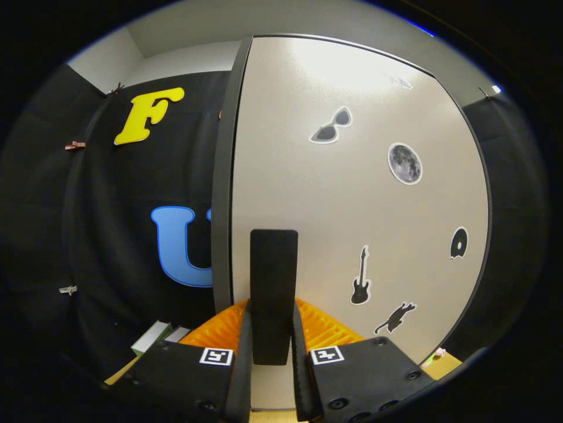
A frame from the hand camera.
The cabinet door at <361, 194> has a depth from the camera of 0.15 metres.
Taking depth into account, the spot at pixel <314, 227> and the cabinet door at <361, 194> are 0.05 metres apart.
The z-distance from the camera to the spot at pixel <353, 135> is 0.15 metres.
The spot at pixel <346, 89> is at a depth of 0.16 metres.
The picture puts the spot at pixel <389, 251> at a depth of 0.15 metres.
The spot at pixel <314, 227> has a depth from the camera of 0.15 metres.
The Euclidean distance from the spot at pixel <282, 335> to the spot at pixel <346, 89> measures 0.26 metres.
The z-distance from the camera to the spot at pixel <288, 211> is 0.15 metres.
